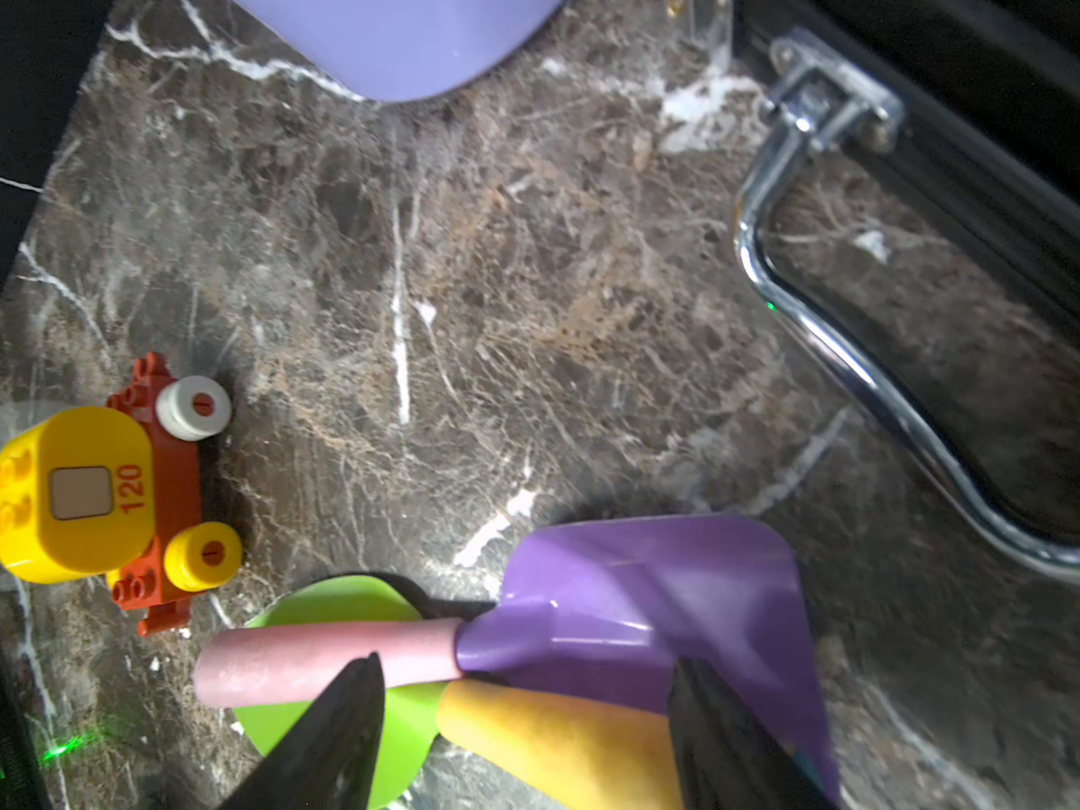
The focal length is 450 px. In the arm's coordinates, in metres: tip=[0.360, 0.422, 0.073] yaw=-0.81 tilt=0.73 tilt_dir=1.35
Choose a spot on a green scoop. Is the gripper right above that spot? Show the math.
Green scoop: at (333, 611)
Spot straight below the gripper: (580, 627)
Gap right in the picture ≈ -0.105 m
Gap up in the picture ≈ -0.010 m, after correcting for the viewing angle (in raw pixels, the point is above the landing spot)
Picture right, in the arm's axes = (cos(yaw), sin(yaw)) = (cos(-0.81), sin(-0.81)) = (0.689, -0.724)
Picture up, in the arm's axes = (-sin(yaw), cos(yaw)) = (0.724, 0.689)
Move = gap right × picture right + gap up × picture up = -0.105 × (0.689, -0.724) + (-0.010) × (0.724, 0.689) = (-0.080, 0.069) m
New position = tip + move = (0.360, 0.422) + (-0.080, 0.069) = (0.280, 0.491) m
Length of the move = √((-0.080)² + 0.069²) = 0.106 m
Lined up (within 0.02 m)? 0.106 ≥ 0.02, so no
